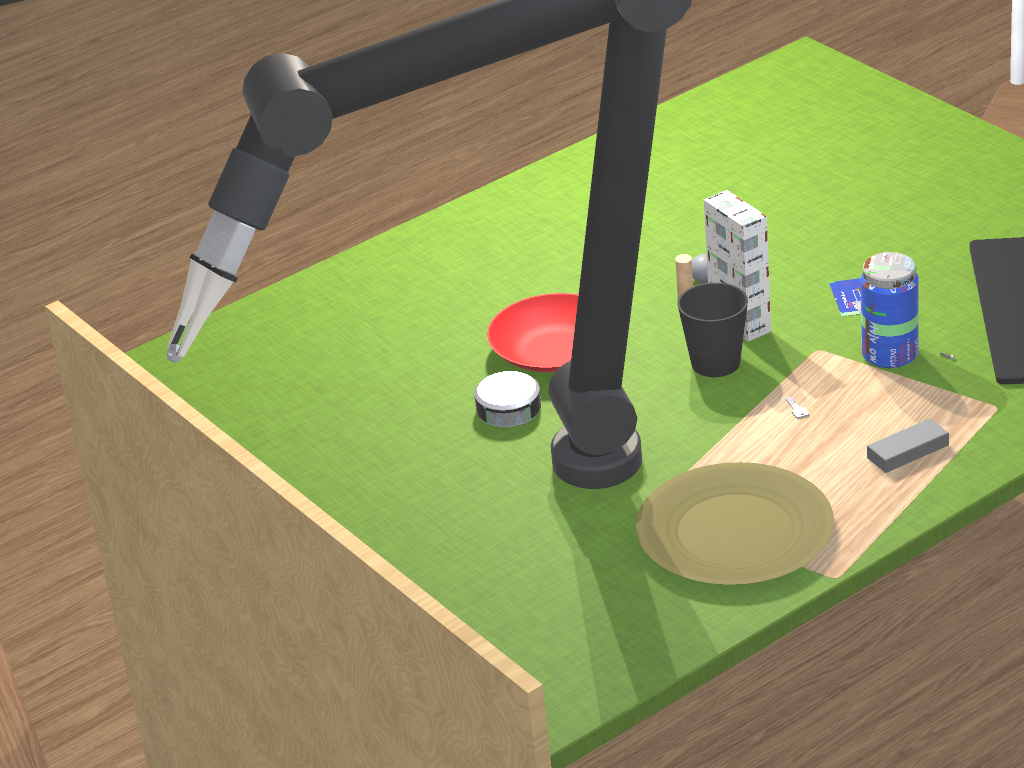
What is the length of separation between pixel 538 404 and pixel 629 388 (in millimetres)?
128

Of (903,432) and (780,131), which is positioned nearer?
(903,432)

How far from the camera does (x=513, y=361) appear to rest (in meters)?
3.526

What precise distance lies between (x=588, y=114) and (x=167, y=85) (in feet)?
3.261

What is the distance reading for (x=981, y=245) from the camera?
3.702 meters

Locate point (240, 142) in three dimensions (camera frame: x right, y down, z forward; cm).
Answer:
(-31.4, -27.9, 309.4)

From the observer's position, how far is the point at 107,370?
349.5cm

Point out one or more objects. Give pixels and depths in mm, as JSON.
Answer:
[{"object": "card", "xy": [847, 296], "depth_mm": 3647}, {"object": "plate", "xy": [734, 523], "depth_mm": 3254}]

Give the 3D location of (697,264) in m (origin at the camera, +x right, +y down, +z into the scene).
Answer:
(0.255, -0.164, 3.683)

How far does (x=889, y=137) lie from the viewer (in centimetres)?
398.8

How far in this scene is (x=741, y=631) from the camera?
3095 millimetres

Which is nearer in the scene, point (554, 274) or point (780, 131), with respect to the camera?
point (554, 274)

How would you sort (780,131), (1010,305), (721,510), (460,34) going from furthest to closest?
(780,131)
(1010,305)
(721,510)
(460,34)

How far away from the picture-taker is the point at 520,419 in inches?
136.15

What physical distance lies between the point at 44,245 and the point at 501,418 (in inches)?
91.89

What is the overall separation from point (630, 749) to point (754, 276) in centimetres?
95.6

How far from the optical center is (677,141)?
403.3 centimetres

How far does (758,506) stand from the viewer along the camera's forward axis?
327.7cm
